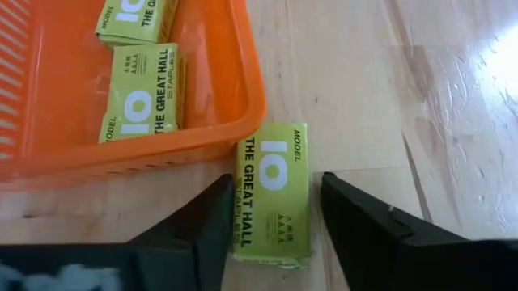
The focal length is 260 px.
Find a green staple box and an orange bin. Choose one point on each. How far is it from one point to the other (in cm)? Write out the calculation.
Green staple box: at (272, 241), depth ≈ 9.3 cm
Orange bin: at (54, 56), depth ≈ 13.1 cm
Offset across the image ≈ 13.4 cm
Depth offset = 13.1 - 9.3 = 3.8 cm
Distance = √(offset across the image² + depth offset²) = √(13.4² + 3.8²) = 13.9 cm
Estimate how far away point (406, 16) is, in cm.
14.3
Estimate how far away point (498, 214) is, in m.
0.109
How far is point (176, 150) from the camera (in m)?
0.065
